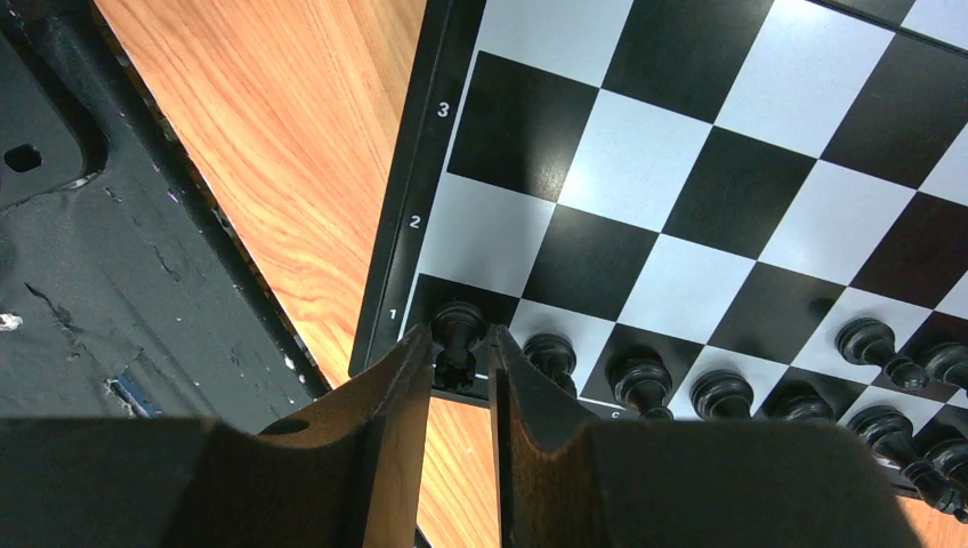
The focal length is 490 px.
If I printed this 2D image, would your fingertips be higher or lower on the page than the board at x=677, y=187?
lower
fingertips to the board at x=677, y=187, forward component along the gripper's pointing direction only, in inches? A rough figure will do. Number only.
1
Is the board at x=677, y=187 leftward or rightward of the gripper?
right
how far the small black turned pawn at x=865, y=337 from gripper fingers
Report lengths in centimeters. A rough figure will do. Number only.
13
